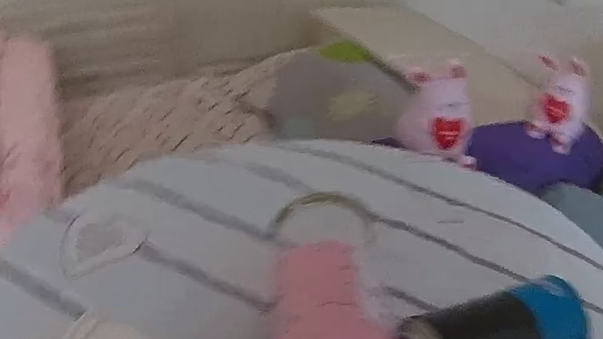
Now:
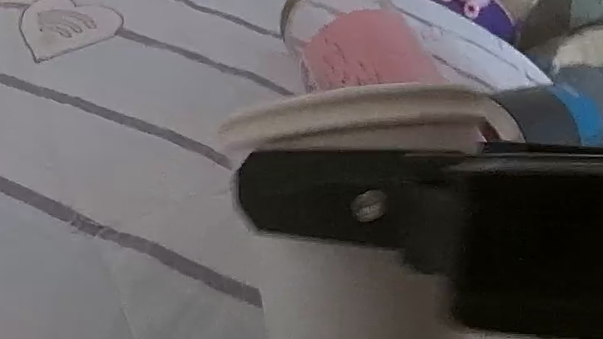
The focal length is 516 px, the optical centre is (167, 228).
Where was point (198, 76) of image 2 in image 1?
[191, 295]
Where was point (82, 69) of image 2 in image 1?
[100, 287]
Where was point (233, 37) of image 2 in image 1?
[236, 252]
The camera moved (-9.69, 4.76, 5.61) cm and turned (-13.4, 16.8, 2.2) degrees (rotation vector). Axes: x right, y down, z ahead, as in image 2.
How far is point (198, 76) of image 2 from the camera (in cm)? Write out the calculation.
In image 1: (191, 295)
Lens distortion: small
With the camera's turn undone = (191, 295) rotated by (13.4, -16.8, -2.2) degrees = (37, 175)
Parallax in x = 37 - 198 = -161 px
Pixels from centre = 37 - 167 = -130 px
Depth = (focal length * move right - pixels from centre * move ahead) / parallax = (516 * (-9.69) - (-130) * 5.61) / (-161) = (-5000.04 - (-729.3)) / (-161) = -4270.74 / (-161) = 26.5 cm
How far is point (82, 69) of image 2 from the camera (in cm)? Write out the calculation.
In image 1: (100, 287)
Lens distortion: too large to triangulate
Depth ≈ 25.4 cm
